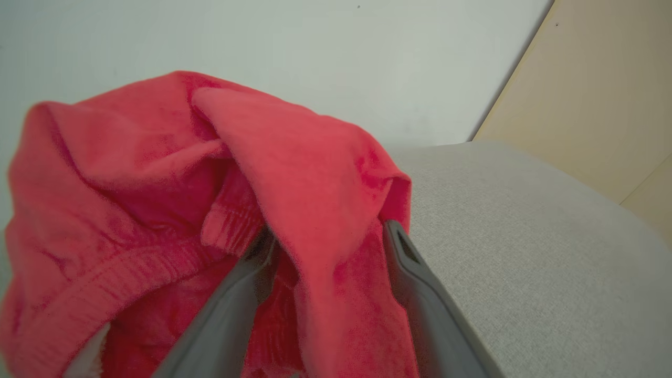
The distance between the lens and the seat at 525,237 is 27 cm.
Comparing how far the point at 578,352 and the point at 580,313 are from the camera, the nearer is the point at 578,352.
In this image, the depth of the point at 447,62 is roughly 70 cm.
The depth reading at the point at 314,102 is 56 cm.
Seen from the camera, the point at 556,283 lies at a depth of 22 cm.
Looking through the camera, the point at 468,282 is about 21 cm away.
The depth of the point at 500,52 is 80 cm.
